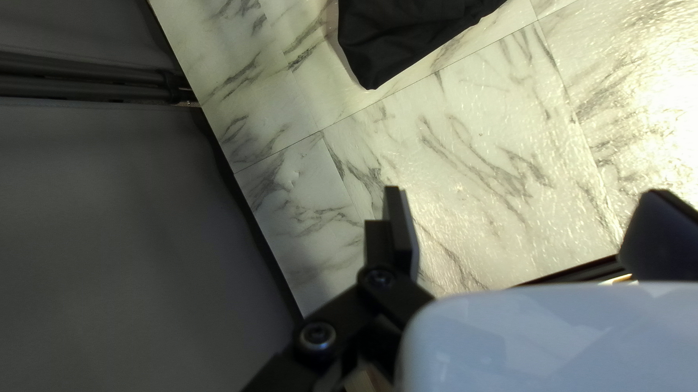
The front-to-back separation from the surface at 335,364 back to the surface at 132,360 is 0.281 m.
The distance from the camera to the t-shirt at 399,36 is 0.490 m.
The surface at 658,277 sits 0.130 m from the camera.
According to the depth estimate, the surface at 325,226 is 0.594 m from the camera.
